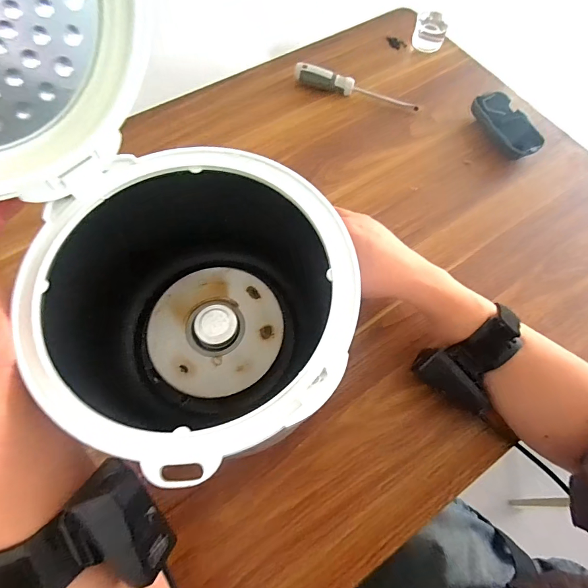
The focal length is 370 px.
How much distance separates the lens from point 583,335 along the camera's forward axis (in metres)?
0.41

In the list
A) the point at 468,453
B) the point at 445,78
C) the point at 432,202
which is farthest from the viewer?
the point at 445,78

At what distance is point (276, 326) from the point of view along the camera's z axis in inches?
12.39

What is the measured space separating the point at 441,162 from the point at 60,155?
45.1cm

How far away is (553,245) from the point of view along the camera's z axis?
463mm

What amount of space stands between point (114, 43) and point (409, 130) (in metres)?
0.41

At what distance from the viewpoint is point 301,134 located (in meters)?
0.50

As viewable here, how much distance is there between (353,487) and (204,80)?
0.56 meters

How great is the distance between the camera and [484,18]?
5.508ft

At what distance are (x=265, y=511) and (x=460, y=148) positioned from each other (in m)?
0.51

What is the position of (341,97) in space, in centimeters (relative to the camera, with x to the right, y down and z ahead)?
(7.1, -29.0, 54.2)

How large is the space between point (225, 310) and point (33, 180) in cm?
15.8

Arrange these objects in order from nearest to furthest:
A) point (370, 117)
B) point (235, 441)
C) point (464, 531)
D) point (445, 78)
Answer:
point (235, 441)
point (464, 531)
point (370, 117)
point (445, 78)

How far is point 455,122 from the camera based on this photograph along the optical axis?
1.734ft

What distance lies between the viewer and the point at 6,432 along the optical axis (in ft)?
0.63

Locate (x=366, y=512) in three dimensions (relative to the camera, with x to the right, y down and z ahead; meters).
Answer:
(0.066, 0.198, 0.333)

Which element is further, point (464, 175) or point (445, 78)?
point (445, 78)

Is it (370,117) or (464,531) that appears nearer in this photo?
(464,531)

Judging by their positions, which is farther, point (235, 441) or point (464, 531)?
point (464, 531)

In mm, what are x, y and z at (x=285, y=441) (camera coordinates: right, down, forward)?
(-8, 138, 343)

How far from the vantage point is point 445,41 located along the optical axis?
619mm

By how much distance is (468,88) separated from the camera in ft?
1.87

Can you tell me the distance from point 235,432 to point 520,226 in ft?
1.47
